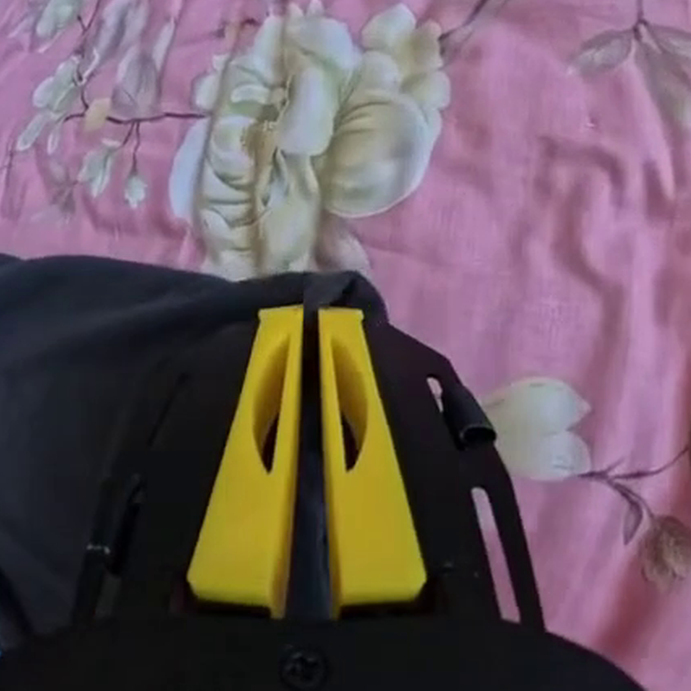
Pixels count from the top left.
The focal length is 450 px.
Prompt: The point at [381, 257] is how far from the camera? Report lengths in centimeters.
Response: 17.2

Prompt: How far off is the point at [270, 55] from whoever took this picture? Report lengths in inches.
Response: 8.4

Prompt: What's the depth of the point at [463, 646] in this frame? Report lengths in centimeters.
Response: 5.0

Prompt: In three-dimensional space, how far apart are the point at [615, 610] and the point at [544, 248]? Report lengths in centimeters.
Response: 12.8

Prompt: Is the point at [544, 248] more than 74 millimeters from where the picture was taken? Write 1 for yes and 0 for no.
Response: 1

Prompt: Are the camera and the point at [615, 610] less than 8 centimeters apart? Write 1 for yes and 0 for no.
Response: 0

